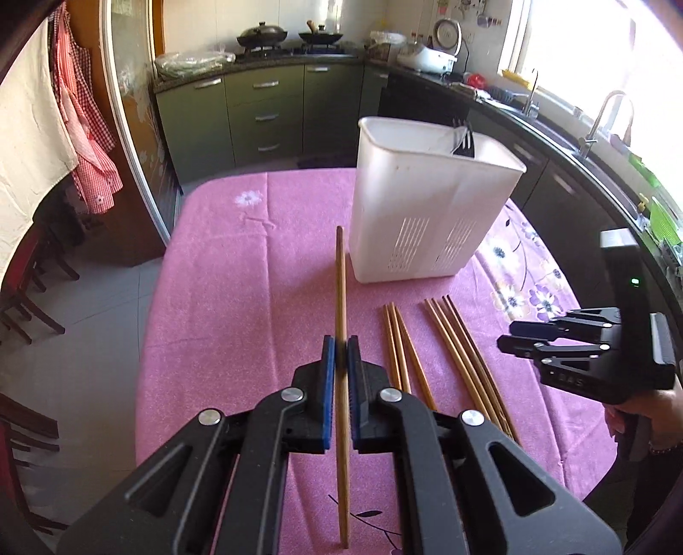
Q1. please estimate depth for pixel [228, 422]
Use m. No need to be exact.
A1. 0.07 m

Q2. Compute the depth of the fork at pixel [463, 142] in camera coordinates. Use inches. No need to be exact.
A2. 8 in

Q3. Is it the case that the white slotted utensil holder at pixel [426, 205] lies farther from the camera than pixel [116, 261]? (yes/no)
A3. No

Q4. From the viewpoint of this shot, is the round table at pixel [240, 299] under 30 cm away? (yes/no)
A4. Yes

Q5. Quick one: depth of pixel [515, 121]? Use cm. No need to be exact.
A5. 64 cm

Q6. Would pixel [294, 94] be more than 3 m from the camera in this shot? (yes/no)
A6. No

